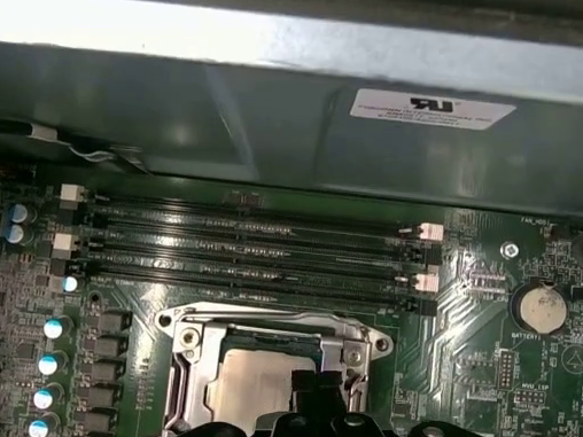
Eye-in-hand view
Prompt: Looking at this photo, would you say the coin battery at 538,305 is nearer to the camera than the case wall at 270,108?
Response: No.

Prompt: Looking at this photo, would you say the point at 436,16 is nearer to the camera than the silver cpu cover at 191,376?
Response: Yes.

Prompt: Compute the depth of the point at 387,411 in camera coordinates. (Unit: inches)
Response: 7.6in.

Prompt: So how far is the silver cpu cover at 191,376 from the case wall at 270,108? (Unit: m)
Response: 0.131m.

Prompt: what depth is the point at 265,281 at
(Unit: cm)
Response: 19.6cm.

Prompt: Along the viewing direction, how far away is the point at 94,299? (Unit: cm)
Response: 19.6cm.

